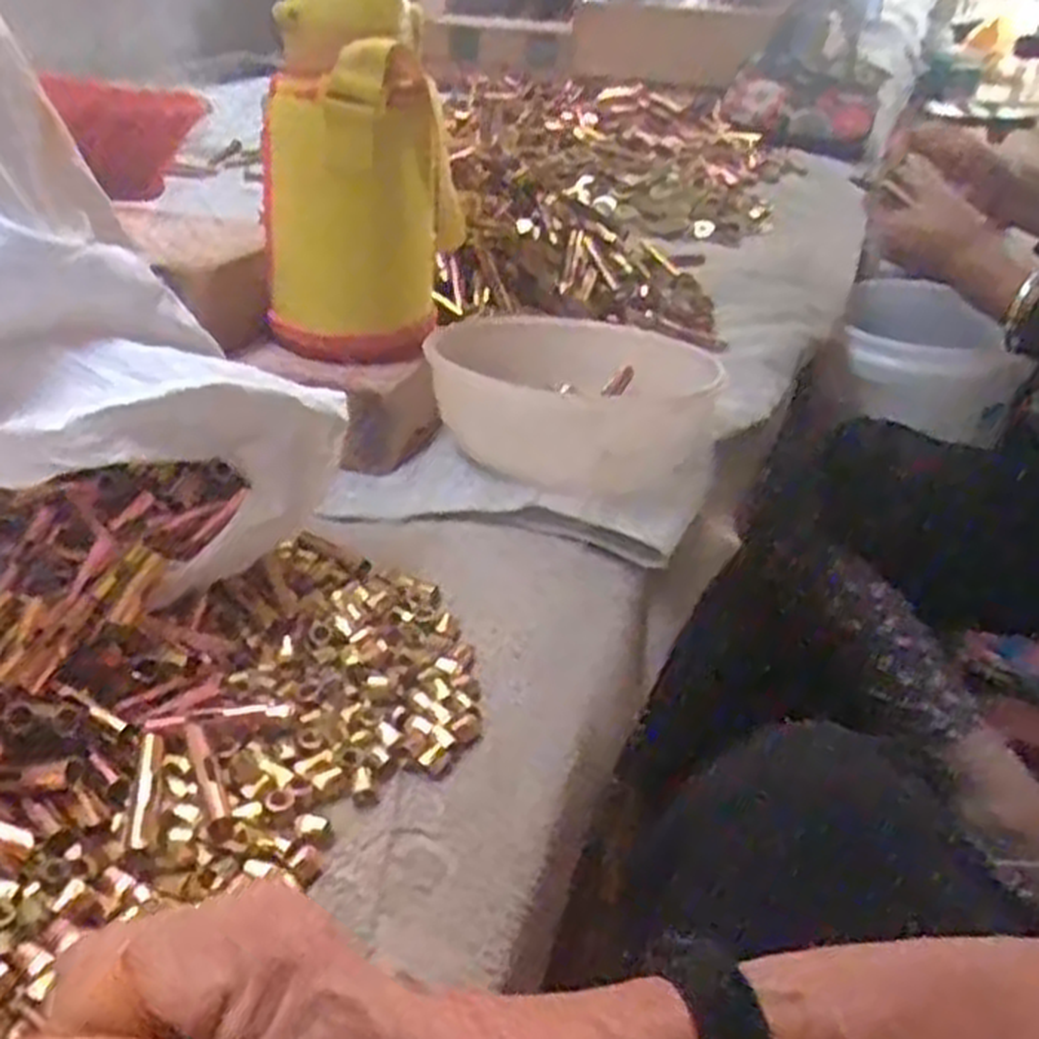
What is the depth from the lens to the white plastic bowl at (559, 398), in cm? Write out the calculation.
Edges: (422, 345), (723, 387)
Actual span parallel to the image plane ≈ 16.5 cm
Span in pixels = √((723 - 422)² + (387 - 345)²) = 304 px
Focal length ≈ 1020 px
Depth = focal length · actual span / span in pixels = 1020 · 16.5 / 304 = 55.4 cm
